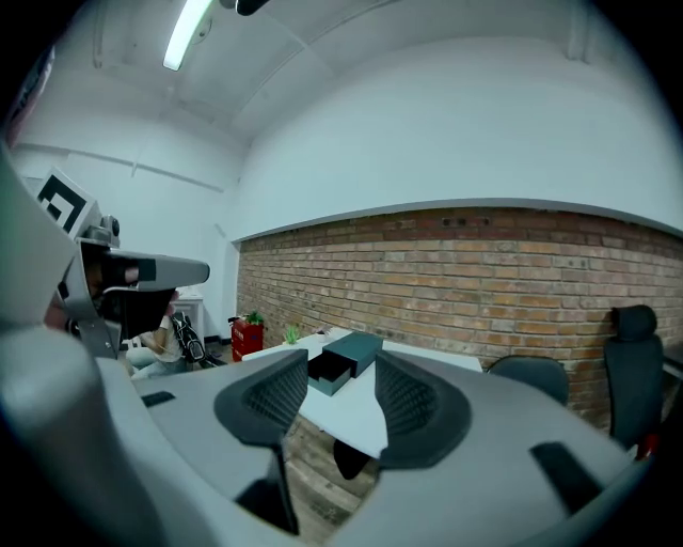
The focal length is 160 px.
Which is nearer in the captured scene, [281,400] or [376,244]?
[281,400]

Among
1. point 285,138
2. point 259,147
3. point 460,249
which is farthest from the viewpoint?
point 259,147

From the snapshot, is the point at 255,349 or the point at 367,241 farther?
the point at 255,349

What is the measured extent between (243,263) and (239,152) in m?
1.728

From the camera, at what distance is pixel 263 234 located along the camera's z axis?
144.1 cm

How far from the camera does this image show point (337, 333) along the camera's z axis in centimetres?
87.4

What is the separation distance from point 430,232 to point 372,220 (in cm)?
33.1

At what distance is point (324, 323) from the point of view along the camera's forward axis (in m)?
1.046

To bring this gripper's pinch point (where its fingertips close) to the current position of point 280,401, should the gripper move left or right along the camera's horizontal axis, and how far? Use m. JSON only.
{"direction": "left", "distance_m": 0.029}

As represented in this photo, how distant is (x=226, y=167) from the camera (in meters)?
1.776

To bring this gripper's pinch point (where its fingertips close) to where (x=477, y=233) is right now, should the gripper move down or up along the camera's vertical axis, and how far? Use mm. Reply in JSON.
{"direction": "up", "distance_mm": 227}

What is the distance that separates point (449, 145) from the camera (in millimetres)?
545

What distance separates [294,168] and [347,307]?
116.6 cm

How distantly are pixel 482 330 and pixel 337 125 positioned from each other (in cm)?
152.3

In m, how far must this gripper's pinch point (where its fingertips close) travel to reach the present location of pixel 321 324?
1.011

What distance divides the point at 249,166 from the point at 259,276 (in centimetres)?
157.2

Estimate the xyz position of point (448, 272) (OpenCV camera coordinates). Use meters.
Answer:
(0.494, 0.006, 0.667)

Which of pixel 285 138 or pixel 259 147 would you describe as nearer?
pixel 285 138

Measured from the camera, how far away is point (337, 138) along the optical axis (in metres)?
0.926

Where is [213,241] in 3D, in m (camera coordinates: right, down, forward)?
(-1.666, -0.386, 1.766)

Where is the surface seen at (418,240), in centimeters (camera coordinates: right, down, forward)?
(38.5, -15.4, 75.6)

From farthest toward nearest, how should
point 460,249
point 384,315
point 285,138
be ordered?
point 285,138 > point 384,315 > point 460,249

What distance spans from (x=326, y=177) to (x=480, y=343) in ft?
4.053

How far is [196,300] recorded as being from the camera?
4.113 feet

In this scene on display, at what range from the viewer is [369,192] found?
76.9cm

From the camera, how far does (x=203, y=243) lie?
1672 millimetres

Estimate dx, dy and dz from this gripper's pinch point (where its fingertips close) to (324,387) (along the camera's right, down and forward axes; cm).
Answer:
(-3.9, 26.1, 27.6)
